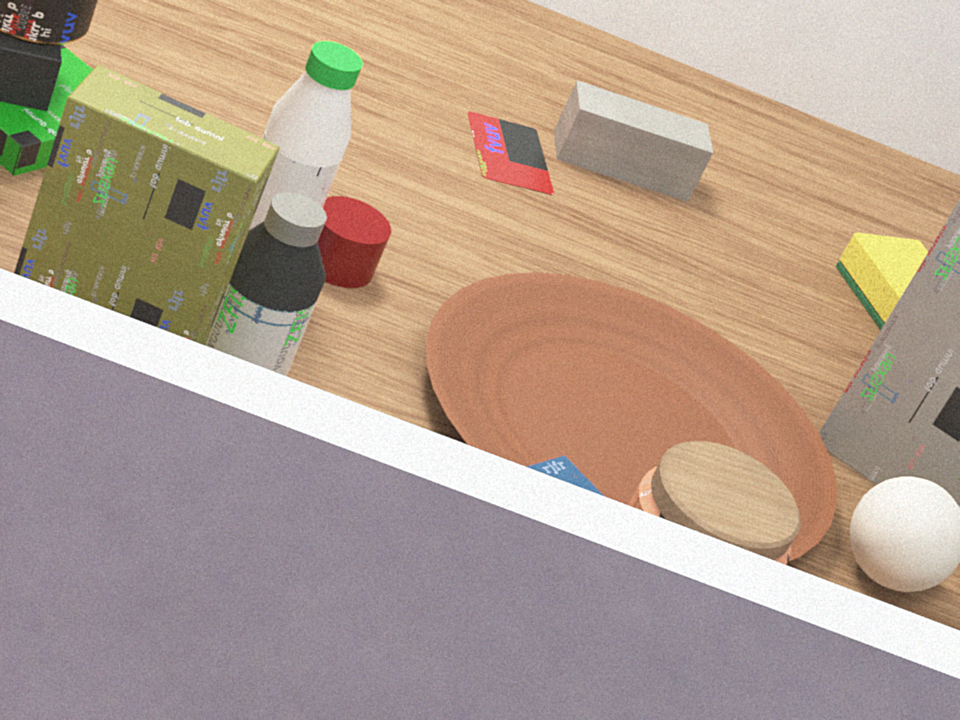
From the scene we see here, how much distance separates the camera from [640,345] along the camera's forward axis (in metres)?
1.347

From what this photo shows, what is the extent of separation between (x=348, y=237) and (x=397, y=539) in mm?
724

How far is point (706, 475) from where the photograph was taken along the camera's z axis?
1076 millimetres

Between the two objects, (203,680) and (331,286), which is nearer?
(203,680)

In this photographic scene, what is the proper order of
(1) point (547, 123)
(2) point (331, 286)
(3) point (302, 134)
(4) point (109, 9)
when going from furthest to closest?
(1) point (547, 123), (4) point (109, 9), (2) point (331, 286), (3) point (302, 134)

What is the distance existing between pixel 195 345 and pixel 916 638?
8.14 inches

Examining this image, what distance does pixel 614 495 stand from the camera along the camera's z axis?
47.97 inches

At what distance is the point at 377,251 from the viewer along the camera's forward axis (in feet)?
4.209

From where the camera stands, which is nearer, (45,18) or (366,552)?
(366,552)

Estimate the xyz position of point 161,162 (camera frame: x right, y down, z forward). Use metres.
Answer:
(-0.152, -0.094, 1.019)

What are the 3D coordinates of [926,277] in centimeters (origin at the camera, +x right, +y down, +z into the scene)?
(26.6, -4.9, 127.1)

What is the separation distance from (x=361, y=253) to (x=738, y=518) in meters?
0.328

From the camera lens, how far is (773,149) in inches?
65.34

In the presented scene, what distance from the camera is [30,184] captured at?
1.253 metres

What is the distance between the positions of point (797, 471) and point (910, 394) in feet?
0.281

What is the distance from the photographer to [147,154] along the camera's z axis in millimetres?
1018

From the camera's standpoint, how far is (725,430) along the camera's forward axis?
1314mm
